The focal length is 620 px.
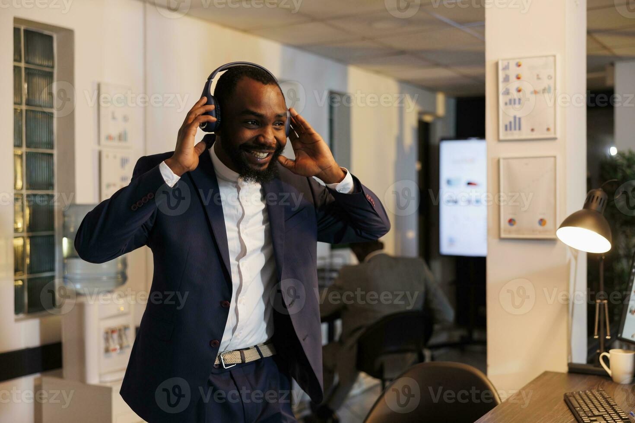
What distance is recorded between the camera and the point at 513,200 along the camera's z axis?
105 inches

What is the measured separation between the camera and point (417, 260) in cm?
434

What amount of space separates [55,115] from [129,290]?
111 cm

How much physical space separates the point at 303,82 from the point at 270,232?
341 cm

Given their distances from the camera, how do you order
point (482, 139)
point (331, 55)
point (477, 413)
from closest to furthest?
1. point (477, 413)
2. point (331, 55)
3. point (482, 139)

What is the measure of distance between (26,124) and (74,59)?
1.47 ft

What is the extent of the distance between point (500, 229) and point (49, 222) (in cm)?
237

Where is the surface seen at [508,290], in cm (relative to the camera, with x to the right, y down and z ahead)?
(83, 35, 271)

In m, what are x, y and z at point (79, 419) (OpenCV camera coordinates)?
(-1.24, 1.09, 3.24)

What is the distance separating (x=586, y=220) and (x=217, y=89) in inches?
53.1

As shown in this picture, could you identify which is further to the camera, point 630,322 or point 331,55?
point 331,55

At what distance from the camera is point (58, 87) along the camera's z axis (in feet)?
11.3

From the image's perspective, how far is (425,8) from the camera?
3.93 meters

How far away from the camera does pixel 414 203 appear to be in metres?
6.96

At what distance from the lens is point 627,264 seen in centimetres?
525

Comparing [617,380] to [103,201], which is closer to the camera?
[103,201]

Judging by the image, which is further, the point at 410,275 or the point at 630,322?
the point at 410,275

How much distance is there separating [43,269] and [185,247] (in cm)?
202

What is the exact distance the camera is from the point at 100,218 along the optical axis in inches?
62.7

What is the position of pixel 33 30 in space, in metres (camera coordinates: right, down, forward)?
(-1.53, -0.97, 3.34)

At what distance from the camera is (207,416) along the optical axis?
171cm

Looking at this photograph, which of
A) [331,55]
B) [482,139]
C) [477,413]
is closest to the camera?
[477,413]

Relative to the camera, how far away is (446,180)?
22.5 feet
